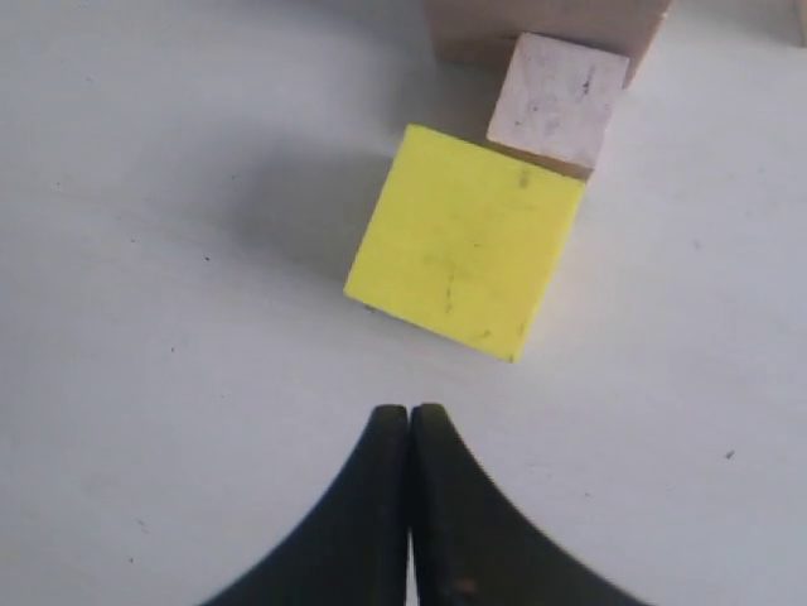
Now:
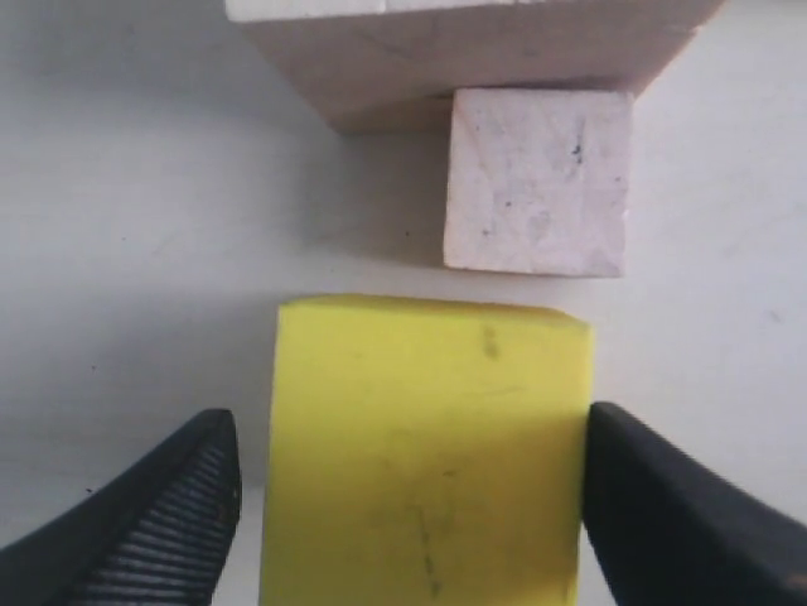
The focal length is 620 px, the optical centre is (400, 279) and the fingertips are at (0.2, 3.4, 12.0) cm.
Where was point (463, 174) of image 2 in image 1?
[512, 86]
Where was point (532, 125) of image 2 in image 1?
[562, 63]
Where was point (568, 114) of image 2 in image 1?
[585, 61]
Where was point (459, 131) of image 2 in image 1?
[517, 59]
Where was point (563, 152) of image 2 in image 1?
[577, 83]
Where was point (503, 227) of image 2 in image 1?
[529, 122]
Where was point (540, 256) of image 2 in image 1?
[547, 145]
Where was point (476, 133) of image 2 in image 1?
[527, 62]
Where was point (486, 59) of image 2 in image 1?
[542, 9]
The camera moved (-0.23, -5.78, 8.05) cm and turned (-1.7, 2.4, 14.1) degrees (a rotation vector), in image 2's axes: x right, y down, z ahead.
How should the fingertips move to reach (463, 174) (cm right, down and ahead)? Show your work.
In image 1: (512, 86)
Lens distortion: small
With the camera's turn undone = (512, 86) rotated by (1.7, -2.4, -14.1) degrees = (434, 48)
Disparity in y = 48 - 174 = -126 px
Pixels from centre = 48 - 279 = -231 px
Depth = (focal length × move down - pixels from centre × move ahead) / disparity = (620 × (-5.78) - (-231) × 8.05) / (-126) = (-3583.6 - (-1859.55)) / (-126) = -1724.05 / (-126) = 13.7 cm
Right of the camera = (x - centre x) × depth / focal length = (463 - 400) × 13.7 / 620 = 1.4 cm
Down from the camera = (y - centre y) × depth / focal length = (174 - 279) × 13.7 / 620 = -2.3 cm
Offset = (right, down, depth) - fingertips = (1.4, -2.3, 13.7) - (0.2, 3.4, 12.0) = (1.2, -5.7, 1.7) cm
If I closed now, would that point be between the fingertips? no
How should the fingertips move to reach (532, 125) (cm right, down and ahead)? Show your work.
In image 1: (562, 63)
Lens distortion: small
With the camera's turn undone = (562, 63) rotated by (1.7, -2.4, -14.1) degrees = (477, 14)
Disparity in y = 14 - 125 = -111 px
Pixels from centre = 14 - 279 = -265 px
Depth = (focal length × move down - pixels from centre × move ahead) / disparity = (620 × (-5.78) - (-265) × 8.05) / (-111) = (-3583.6 - (-2133.25)) / (-111) = -1450.35 / (-111) = 13.1 cm
Right of the camera = (x - centre x) × depth / focal length = (532 - 400) × 13.1 / 620 = 2.8 cm
Down from the camera = (y - centre y) × depth / focal length = (125 - 279) × 13.1 / 620 = -3.3 cm
Offset = (right, down, depth) - fingertips = (2.8, -3.3, 13.1) - (0.2, 3.4, 12.0) = (2.6, -6.7, 1.1) cm
If I closed now, would that point be between the fingertips? no
